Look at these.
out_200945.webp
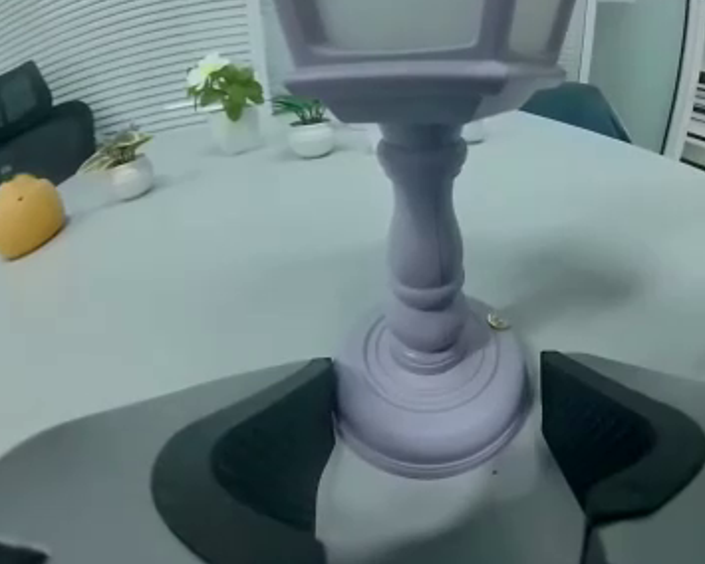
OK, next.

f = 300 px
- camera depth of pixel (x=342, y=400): 0.107 m.
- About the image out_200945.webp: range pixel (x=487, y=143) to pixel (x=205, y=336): 0.393 m.
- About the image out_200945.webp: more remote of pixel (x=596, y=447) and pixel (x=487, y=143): Pixel (x=487, y=143).
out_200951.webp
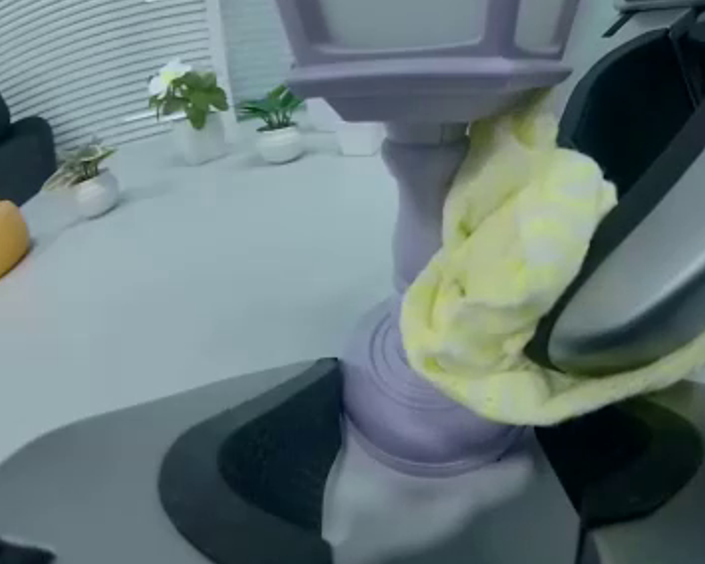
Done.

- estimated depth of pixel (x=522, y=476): 0.083 m.
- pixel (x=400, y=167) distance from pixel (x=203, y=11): 0.875 m.
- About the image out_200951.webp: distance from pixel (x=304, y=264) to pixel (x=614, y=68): 0.186 m.
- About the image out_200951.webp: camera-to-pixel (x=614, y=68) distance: 0.048 m.
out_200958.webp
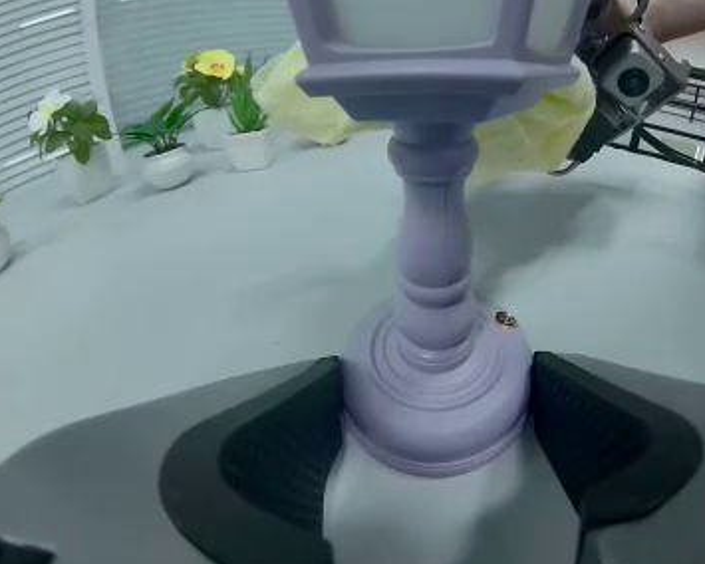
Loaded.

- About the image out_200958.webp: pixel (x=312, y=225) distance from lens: 0.230 m.
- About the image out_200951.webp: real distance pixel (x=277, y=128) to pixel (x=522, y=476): 0.397 m.
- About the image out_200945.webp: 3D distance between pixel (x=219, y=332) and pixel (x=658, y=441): 0.174 m.
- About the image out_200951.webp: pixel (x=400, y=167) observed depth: 0.059 m.
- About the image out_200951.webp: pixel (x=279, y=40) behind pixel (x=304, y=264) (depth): 0.439 m.
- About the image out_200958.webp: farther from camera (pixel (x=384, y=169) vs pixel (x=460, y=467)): Pixel (x=384, y=169).
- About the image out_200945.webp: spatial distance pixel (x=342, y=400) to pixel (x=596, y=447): 0.078 m.
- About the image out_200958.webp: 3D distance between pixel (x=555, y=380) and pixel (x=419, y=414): 0.040 m.
